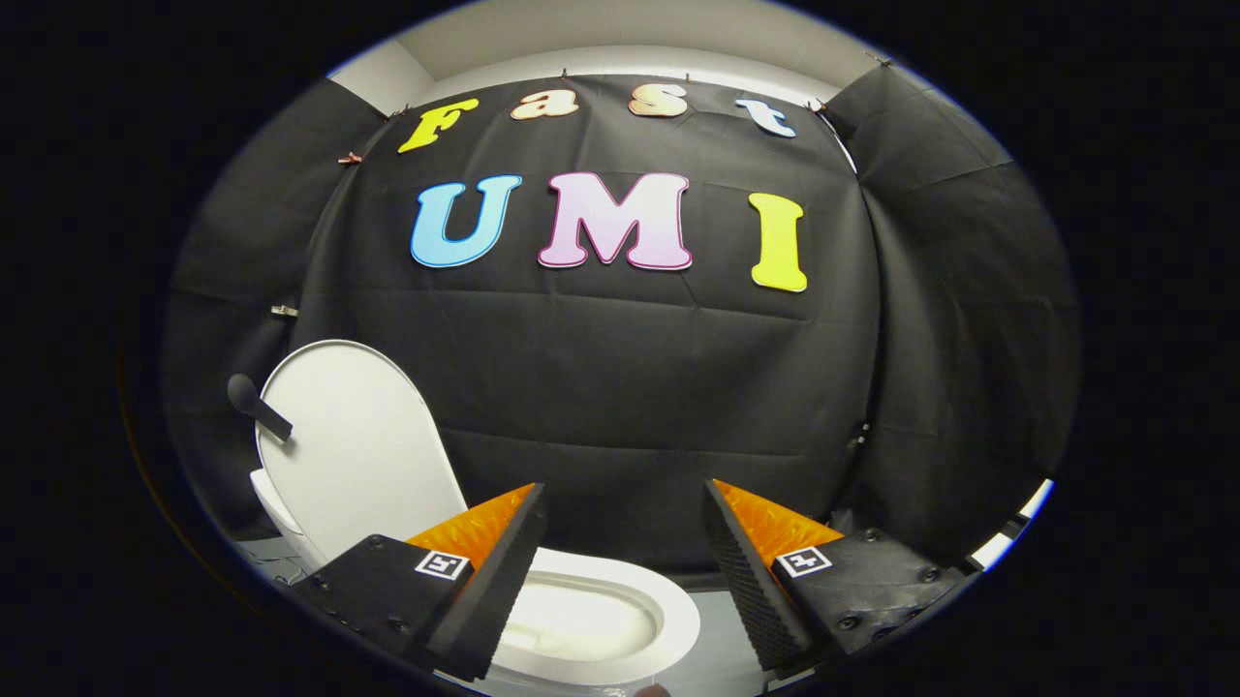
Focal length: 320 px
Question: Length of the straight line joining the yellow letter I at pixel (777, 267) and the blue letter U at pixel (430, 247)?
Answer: approx 91.1cm

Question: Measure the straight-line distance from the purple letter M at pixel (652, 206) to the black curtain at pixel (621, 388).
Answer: Best guess: 51.3cm.

